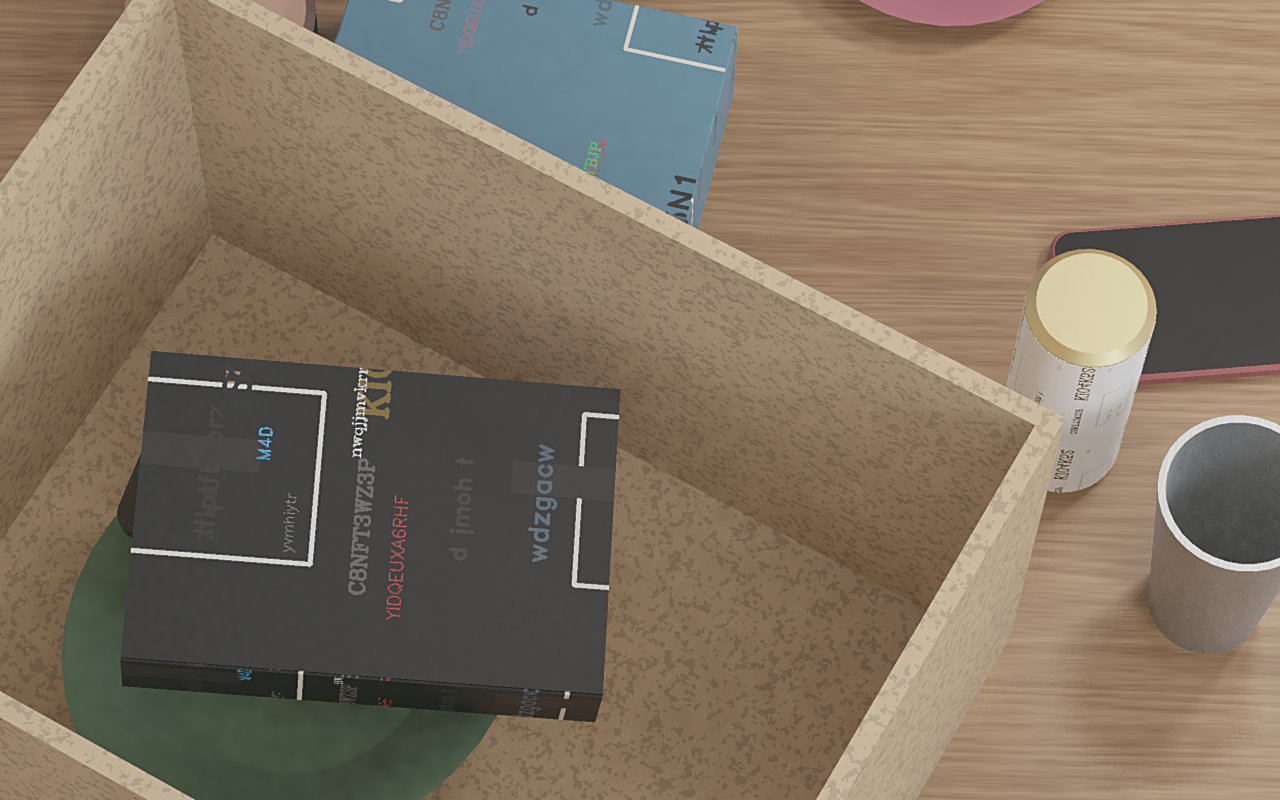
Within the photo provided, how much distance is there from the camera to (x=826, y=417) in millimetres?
1683

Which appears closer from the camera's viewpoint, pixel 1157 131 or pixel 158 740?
pixel 158 740

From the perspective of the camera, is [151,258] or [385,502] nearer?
[385,502]

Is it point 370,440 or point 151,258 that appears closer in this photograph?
point 370,440

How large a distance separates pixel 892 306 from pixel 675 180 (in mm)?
118

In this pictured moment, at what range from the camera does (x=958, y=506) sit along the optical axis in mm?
1687

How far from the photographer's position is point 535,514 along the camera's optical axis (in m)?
1.646

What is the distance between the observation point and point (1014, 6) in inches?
74.84

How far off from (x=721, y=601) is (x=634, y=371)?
114mm

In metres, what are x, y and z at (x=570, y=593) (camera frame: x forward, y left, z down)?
(1.636, 0.027, 0.075)

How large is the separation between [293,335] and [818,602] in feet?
0.846

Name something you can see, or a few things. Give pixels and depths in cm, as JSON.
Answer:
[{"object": "book", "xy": [372, 537], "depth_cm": 163.6}, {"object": "cup", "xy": [1224, 522], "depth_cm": 177.9}]

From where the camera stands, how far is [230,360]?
65.21 inches

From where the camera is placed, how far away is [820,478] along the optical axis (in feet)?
5.695

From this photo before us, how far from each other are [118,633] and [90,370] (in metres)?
0.135

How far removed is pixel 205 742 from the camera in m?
1.703

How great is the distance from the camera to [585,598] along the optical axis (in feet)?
5.366

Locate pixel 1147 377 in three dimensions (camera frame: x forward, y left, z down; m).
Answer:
(1.834, -0.220, -0.010)
